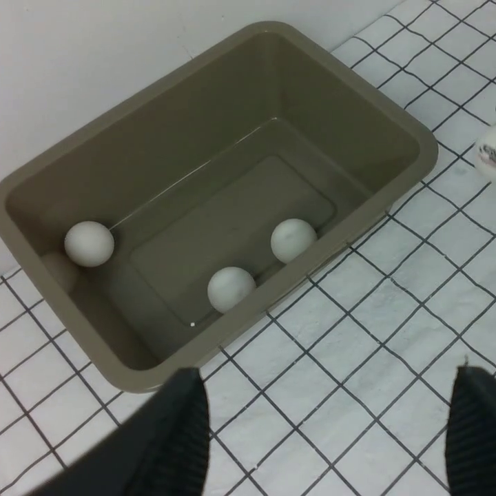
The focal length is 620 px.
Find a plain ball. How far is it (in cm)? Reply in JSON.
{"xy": [87, 238], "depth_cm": 53.5}
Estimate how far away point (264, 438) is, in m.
0.471
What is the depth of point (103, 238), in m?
0.543
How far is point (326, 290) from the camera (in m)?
0.531
